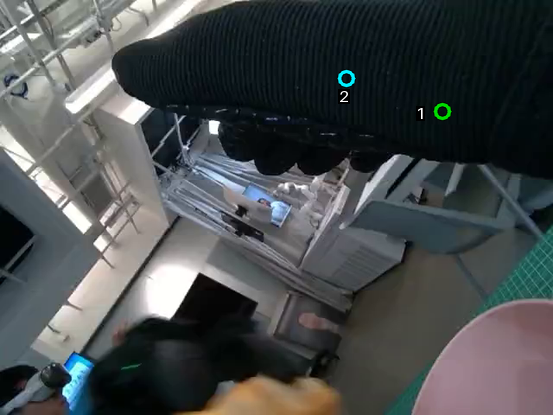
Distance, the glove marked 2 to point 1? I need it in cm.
1.9 cm
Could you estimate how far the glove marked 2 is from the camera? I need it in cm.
6.8 cm
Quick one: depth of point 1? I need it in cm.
6.3 cm
